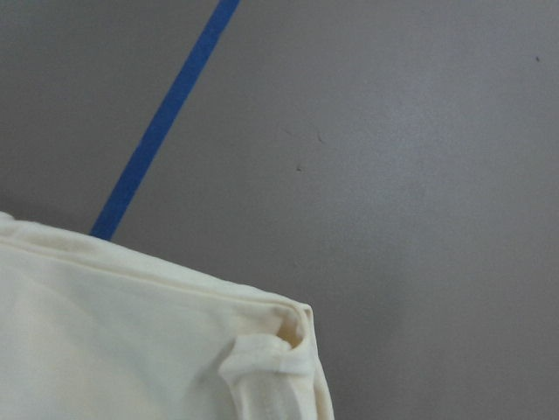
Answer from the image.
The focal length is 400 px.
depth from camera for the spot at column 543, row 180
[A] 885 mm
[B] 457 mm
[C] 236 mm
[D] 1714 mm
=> C
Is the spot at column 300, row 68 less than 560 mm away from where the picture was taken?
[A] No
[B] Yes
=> B
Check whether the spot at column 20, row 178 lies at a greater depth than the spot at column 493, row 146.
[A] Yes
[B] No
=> B
